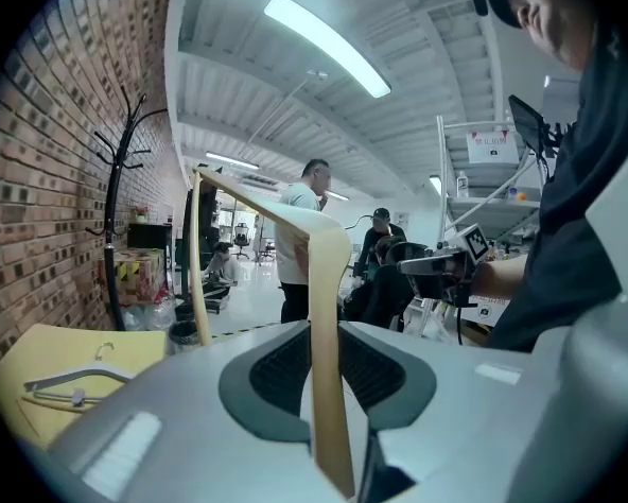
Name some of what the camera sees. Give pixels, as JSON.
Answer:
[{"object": "ribbed ceiling", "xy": [249, 89]}, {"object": "coat rack", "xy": [112, 208]}]

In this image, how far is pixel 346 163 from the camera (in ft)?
11.380

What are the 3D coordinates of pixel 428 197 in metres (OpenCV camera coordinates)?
(3.121, -1.449, 3.643)

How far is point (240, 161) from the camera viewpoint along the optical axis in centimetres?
298.9

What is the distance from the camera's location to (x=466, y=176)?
676 millimetres

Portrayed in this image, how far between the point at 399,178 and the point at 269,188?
374.0 centimetres

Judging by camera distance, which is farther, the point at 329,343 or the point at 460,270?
the point at 460,270

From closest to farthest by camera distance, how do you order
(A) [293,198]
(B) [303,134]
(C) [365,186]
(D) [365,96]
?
(A) [293,198] → (D) [365,96] → (B) [303,134] → (C) [365,186]

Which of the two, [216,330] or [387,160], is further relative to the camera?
[387,160]

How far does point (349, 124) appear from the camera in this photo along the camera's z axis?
1999 millimetres

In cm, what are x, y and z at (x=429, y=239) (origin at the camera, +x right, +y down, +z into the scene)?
(306.0, -29.7, 366.5)

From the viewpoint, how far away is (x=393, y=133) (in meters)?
1.997

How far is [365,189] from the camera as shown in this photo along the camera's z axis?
14.034ft

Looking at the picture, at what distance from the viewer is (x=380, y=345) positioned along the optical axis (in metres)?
0.072

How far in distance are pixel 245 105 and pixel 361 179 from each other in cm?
354.3

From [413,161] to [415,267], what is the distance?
3598 millimetres

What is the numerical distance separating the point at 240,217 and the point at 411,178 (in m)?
4.963

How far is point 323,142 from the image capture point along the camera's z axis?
8.818ft
